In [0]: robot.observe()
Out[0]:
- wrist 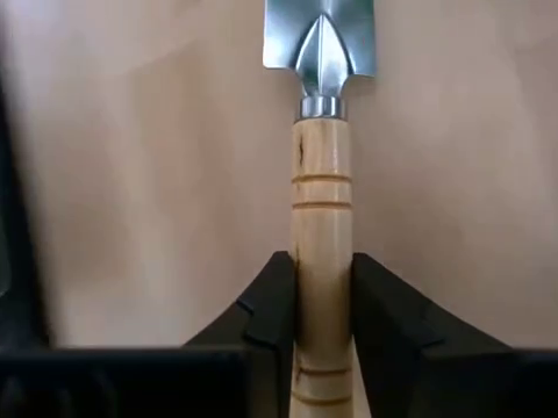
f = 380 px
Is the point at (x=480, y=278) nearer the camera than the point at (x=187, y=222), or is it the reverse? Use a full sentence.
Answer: The point at (x=480, y=278) and the point at (x=187, y=222) differ in depth, and the closer of them is the point at (x=480, y=278).
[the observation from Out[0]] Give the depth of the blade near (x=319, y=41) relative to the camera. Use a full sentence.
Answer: The camera is separated from the blade near (x=319, y=41) by 104 millimetres.
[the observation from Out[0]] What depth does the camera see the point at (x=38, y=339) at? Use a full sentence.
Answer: From the lens, the point at (x=38, y=339) is about 155 millimetres away.
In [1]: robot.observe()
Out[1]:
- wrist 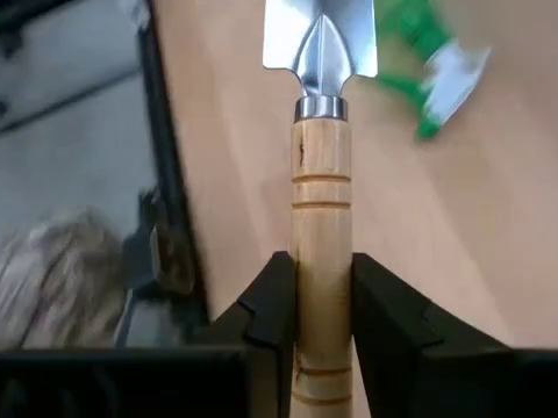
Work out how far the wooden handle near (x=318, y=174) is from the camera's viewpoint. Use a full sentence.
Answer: The estimated depth of the wooden handle near (x=318, y=174) from the camera is 99 millimetres.
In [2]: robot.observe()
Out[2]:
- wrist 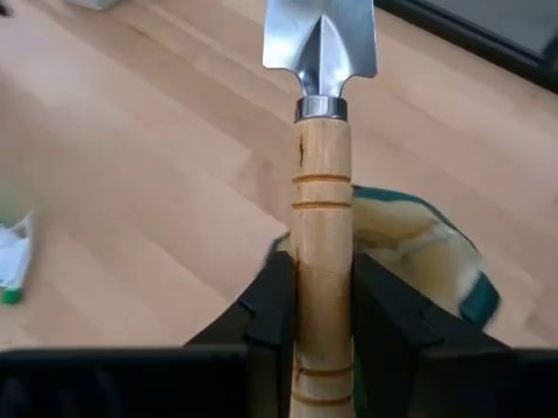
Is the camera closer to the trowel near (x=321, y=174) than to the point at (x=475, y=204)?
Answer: Yes.
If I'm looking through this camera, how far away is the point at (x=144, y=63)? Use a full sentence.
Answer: The point at (x=144, y=63) appears at a camera distance of 466 millimetres.
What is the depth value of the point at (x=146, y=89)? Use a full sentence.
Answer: The z-distance from the camera to the point at (x=146, y=89) is 453 millimetres.
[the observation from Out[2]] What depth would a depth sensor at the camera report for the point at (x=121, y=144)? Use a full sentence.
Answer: Measured from the camera, the point at (x=121, y=144) is 432 millimetres away.
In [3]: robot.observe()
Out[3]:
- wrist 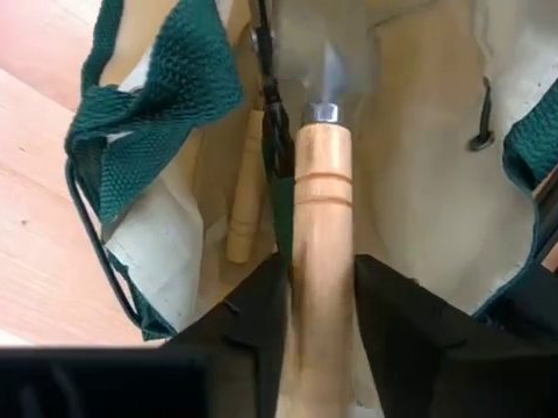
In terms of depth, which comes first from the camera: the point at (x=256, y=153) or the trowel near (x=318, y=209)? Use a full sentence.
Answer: In this photo, of the point at (x=256, y=153) and the trowel near (x=318, y=209), the one closer to the camera is the trowel near (x=318, y=209).
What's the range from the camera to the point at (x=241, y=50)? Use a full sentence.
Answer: Measured from the camera, the point at (x=241, y=50) is 217 millimetres away.
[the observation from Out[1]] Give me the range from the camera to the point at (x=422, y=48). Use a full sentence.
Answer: Along the camera's viewing axis, the point at (x=422, y=48) is 295 millimetres out.
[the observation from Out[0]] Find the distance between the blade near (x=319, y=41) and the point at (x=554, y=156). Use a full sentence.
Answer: The 3D distance between the blade near (x=319, y=41) and the point at (x=554, y=156) comes to 74 millimetres.
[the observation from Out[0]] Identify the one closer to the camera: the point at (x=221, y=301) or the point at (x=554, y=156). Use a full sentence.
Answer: Between the point at (x=221, y=301) and the point at (x=554, y=156), the one closer to the camera is the point at (x=554, y=156).
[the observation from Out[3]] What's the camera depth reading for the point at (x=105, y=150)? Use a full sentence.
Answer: The point at (x=105, y=150) lies at roughly 98 millimetres from the camera.
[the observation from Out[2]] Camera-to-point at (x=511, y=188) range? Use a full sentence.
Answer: The photo places the point at (x=511, y=188) at a depth of 371 millimetres.
